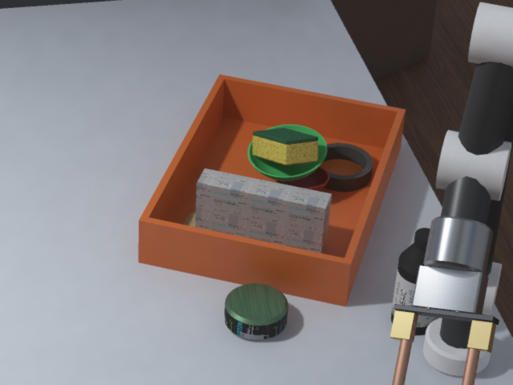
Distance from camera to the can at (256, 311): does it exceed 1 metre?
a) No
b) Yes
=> b
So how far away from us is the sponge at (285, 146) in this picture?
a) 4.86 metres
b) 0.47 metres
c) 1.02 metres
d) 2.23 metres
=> d
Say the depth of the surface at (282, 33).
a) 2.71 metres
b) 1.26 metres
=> a
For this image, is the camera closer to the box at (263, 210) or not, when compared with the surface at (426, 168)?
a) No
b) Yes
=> b
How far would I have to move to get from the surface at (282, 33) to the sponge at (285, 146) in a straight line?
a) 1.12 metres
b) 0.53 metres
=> b
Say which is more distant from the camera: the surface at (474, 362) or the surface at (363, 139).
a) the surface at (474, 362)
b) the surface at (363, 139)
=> b
